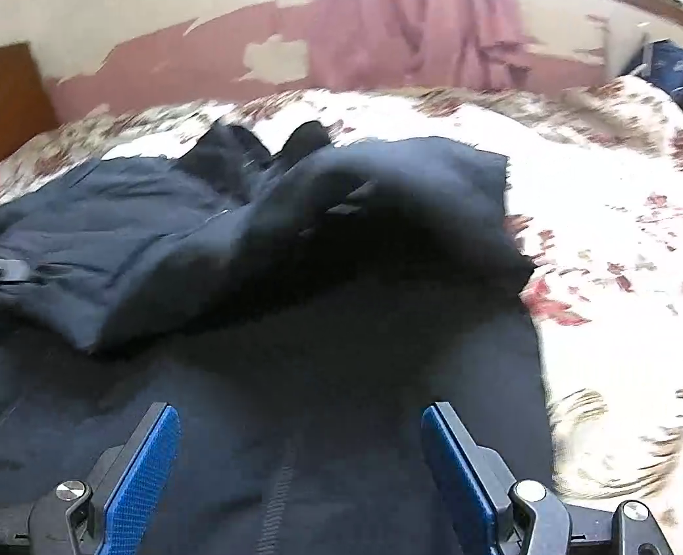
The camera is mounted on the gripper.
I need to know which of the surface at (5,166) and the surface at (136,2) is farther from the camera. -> The surface at (136,2).
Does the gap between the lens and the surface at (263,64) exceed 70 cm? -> Yes.
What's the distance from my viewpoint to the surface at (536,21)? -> 104.0 cm.
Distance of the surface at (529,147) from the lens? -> 62.1 cm.
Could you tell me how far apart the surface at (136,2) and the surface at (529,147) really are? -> 142.8 cm.
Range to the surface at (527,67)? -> 112.9 cm.
